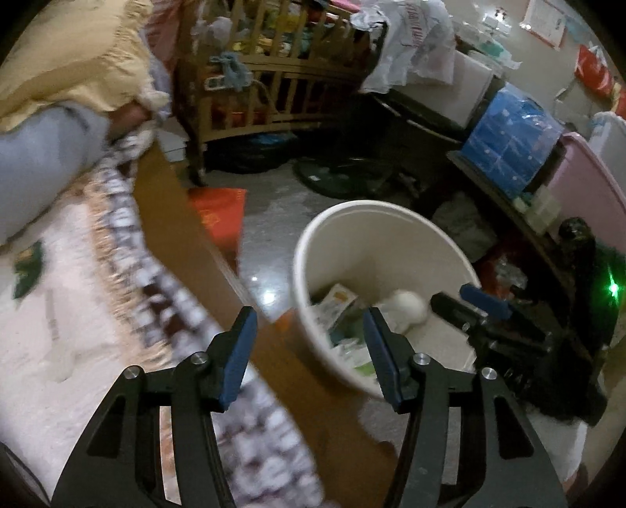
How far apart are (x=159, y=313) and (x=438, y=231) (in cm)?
36.7

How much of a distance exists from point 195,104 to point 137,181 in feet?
2.18

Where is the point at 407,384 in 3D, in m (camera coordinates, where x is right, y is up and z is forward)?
(0.033, -0.043, 0.067)

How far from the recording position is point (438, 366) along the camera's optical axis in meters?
0.07

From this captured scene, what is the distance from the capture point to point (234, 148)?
0.92 m

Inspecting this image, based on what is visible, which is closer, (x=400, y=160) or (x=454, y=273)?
(x=454, y=273)

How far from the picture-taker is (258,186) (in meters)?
1.00

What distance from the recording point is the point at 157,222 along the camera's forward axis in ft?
0.75

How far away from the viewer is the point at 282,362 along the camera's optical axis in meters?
0.18

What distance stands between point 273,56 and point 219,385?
3.208 ft

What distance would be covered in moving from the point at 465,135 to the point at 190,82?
111.6 cm

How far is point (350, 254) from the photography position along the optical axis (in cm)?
39.0

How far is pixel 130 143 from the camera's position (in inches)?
10.09

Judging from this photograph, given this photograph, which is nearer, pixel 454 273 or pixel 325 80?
pixel 454 273

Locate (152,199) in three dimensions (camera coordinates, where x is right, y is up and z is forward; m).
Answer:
(-0.192, 0.068, 0.245)

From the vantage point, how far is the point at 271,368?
0.557 feet

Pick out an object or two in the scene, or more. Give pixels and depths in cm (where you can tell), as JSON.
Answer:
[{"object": "bed", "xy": [78, 313]}, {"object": "floor", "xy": [270, 297], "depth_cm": 70.9}]

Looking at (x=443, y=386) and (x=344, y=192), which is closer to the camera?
(x=443, y=386)
